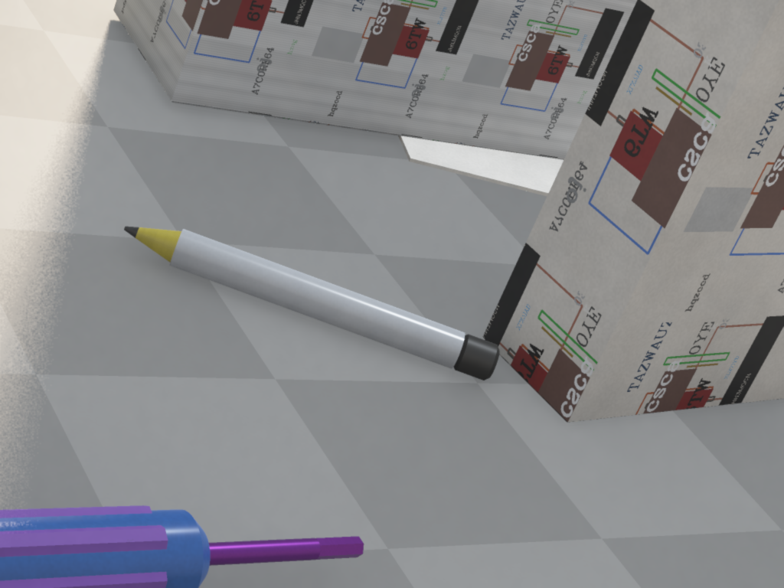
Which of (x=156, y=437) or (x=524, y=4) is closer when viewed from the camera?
(x=156, y=437)

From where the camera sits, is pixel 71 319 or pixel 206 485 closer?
pixel 206 485

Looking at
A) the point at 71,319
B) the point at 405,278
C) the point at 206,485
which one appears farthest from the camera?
the point at 405,278

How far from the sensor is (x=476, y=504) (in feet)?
1.210

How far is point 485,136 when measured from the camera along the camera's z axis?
54.1cm

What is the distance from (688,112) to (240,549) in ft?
0.483

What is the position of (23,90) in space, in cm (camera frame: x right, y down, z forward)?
(-10.0, -5.5, 46.2)

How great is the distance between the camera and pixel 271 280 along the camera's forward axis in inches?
15.98

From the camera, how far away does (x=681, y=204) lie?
1.267 feet

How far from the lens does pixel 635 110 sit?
0.394 metres

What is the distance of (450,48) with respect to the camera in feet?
1.693

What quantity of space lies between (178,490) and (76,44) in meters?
0.207

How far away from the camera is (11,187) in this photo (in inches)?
16.30

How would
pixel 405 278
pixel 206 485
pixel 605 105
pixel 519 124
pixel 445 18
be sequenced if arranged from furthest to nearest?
pixel 519 124, pixel 445 18, pixel 405 278, pixel 605 105, pixel 206 485

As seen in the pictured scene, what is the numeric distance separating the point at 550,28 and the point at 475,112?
0.035 meters

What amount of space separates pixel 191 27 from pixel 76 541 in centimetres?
22.7

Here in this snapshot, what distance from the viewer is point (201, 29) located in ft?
1.565

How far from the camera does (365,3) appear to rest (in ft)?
1.622

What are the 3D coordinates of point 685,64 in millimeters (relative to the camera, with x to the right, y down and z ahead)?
(66, -51, 382)

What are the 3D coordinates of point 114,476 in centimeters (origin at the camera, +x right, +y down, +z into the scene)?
(-5.4, 3.5, 33.1)

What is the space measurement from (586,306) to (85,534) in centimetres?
16.0

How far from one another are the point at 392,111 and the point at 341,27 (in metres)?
0.036
